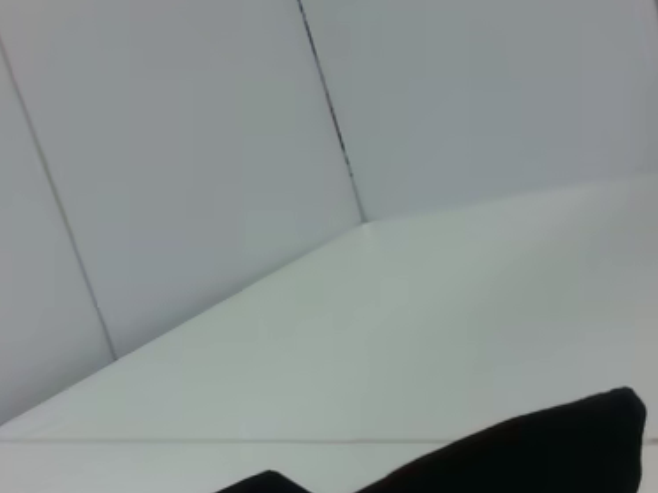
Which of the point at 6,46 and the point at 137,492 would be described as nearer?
the point at 137,492

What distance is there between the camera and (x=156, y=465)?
2.233 feet

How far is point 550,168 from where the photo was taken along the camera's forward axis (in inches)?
44.60

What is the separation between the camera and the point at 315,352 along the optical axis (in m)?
0.831

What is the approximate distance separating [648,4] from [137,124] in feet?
1.636

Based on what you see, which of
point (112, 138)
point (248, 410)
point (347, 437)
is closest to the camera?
point (347, 437)

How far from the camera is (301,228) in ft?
4.064

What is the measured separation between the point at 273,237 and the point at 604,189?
359 millimetres

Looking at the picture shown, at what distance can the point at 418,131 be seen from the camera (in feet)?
3.988

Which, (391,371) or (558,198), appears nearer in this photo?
(391,371)

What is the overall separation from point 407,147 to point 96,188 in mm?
373

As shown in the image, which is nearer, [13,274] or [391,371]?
[391,371]

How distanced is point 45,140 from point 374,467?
0.574 meters

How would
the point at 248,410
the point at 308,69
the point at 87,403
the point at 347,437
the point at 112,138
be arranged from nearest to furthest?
1. the point at 347,437
2. the point at 248,410
3. the point at 87,403
4. the point at 112,138
5. the point at 308,69

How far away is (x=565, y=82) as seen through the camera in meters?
1.088

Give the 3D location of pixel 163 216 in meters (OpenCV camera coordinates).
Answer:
(-0.171, -0.031, 1.103)

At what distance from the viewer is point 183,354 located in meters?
0.964

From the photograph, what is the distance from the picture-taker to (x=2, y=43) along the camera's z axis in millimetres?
985

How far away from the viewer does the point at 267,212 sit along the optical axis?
3.953ft

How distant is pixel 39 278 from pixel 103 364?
0.110m

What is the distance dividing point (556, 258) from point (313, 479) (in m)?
0.379

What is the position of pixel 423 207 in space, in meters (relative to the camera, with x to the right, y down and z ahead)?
(0.109, -0.045, 1.251)

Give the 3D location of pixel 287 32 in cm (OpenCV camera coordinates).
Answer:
(-4.8, -24.6, 124.0)
